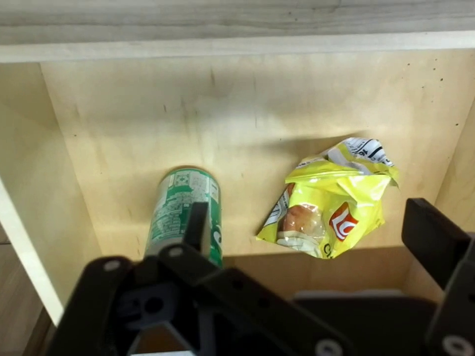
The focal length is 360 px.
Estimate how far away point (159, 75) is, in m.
0.28
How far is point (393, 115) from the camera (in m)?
0.30
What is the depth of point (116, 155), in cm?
31.2
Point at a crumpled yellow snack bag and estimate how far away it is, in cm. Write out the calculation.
Position in the image: (339, 202)
Endpoints: (307, 253), (366, 138)
Size in pixels = √((366 - 307)² + (253 - 138)²) = 129 px
Actual size ≈ 10.7 cm
Distance = focal length × actual size / size in pixels = 360 × 10.7 / 129 = 29.9 cm
